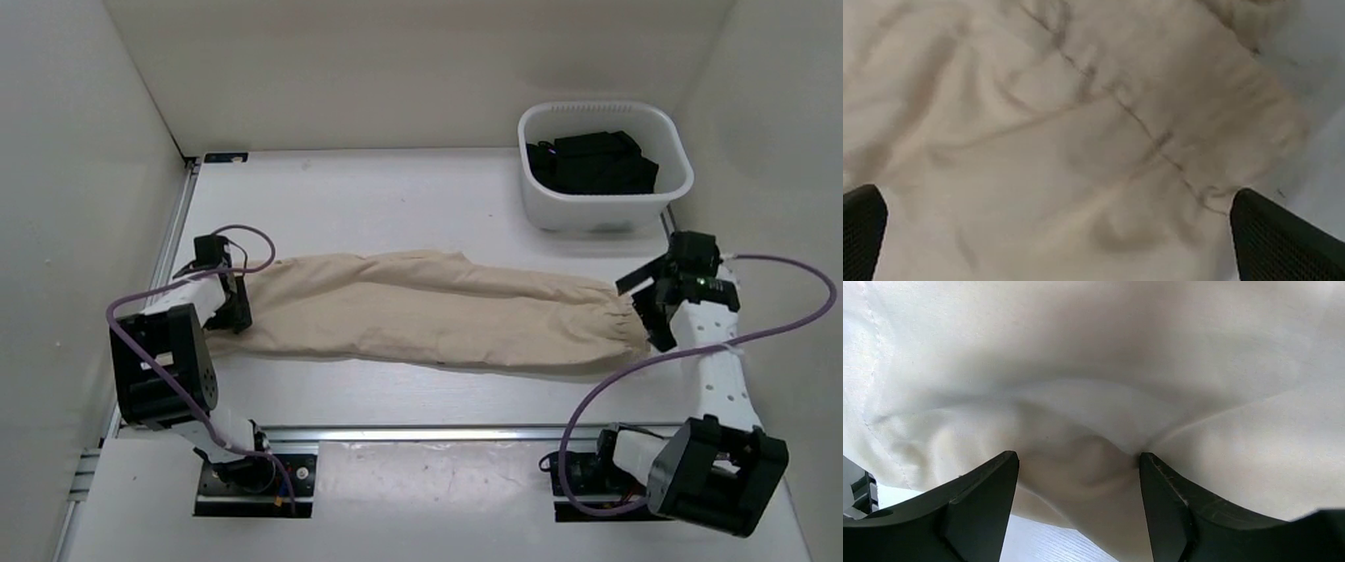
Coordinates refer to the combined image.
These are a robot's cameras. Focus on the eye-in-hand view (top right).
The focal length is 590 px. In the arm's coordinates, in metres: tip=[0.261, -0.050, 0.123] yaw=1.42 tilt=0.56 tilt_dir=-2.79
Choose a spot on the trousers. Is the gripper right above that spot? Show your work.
Trousers: pixel (1050, 95)
Where the gripper would land: (1134, 87)
Error right in the picture ~ -0.034 m
Error up in the picture ~ -0.005 m
Picture right, in the arm's axes = (cos(yaw), sin(yaw)) = (cos(1.42), sin(1.42)) = (0.150, 0.989)
Picture up, in the arm's axes = (-sin(yaw), cos(yaw)) = (-0.989, 0.150)
Move = error right * picture right + error up * picture up = -0.034 * (0.150, 0.989) + (-0.005) * (-0.989, 0.150) = (0.000, -0.034) m
New position = tip + move = (0.261, -0.050) + (0.000, -0.034) = (0.261, -0.084) m
Distance to move = sqrt(0.000**2 + (-0.034)**2) = 0.034 m
Lined up (within 0.02 m)? 0.034 >= 0.02, so no
